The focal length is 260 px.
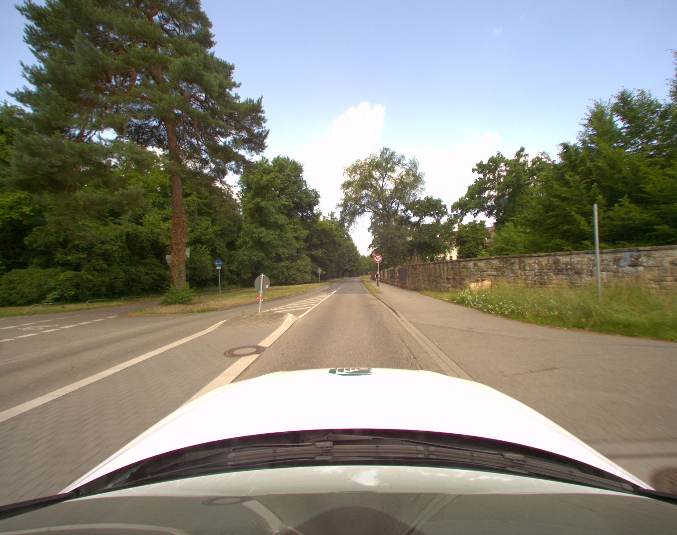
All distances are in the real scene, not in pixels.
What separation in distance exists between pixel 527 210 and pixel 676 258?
12076mm

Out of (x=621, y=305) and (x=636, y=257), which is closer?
(x=621, y=305)

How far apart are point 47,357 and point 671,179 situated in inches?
713

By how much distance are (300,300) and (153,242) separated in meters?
18.4

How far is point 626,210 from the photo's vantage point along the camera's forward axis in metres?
9.55

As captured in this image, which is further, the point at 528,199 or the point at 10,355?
the point at 528,199

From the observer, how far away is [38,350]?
6718mm

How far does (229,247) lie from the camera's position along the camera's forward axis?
4277 centimetres

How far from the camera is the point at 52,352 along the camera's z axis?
6361mm

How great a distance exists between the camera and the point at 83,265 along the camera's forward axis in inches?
705

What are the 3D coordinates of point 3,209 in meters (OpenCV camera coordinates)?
(-21.85, -3.73, 18.06)

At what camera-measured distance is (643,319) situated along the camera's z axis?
203 inches

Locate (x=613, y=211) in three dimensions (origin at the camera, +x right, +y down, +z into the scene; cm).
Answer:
(1024, -204, 946)

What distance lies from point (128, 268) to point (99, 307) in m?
5.60

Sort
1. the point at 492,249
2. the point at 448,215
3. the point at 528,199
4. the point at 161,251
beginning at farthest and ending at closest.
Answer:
the point at 448,215, the point at 492,249, the point at 161,251, the point at 528,199

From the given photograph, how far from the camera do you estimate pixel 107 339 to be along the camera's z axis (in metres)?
7.48

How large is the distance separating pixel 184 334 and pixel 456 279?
43.1 ft

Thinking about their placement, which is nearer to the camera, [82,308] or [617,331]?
[617,331]

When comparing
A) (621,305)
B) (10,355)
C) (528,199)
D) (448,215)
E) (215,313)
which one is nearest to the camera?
(621,305)

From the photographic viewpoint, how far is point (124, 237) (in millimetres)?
22301

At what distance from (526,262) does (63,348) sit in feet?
51.9

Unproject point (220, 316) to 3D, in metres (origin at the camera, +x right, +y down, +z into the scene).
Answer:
(-4.69, 1.93, 10.78)

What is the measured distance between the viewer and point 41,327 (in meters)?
9.68
